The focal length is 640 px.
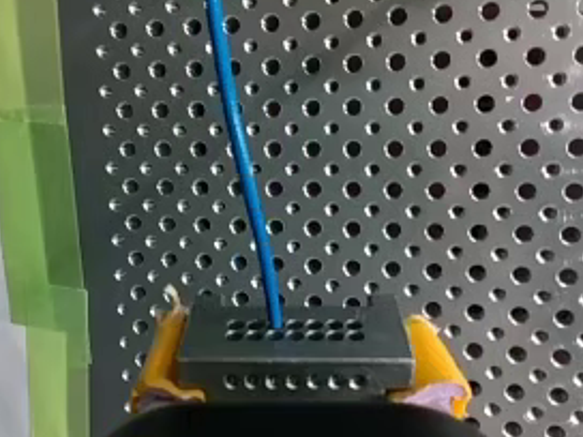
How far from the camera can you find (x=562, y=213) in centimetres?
29.8

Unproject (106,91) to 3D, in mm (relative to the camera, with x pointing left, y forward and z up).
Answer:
(98, 343, 67)

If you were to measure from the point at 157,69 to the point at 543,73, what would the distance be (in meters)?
0.186

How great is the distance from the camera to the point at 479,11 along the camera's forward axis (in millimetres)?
292

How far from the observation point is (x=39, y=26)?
343mm

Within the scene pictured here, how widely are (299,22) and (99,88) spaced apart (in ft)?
0.366

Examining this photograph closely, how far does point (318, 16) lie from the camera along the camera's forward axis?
0.309 meters

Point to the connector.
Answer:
[294,343]

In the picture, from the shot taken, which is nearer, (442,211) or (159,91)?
(442,211)

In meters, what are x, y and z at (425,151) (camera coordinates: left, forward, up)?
(-0.063, 0.308, 0.032)

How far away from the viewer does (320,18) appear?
1.011 ft

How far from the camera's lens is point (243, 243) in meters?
0.338

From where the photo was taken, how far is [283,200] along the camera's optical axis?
0.328 metres

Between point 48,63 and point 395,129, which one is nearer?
point 395,129

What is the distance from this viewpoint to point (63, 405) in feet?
1.260

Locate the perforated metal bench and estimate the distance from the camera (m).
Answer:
(524, 183), 0.301 m

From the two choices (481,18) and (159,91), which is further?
(159,91)

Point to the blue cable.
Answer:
(243, 161)

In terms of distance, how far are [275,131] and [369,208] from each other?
0.061 m
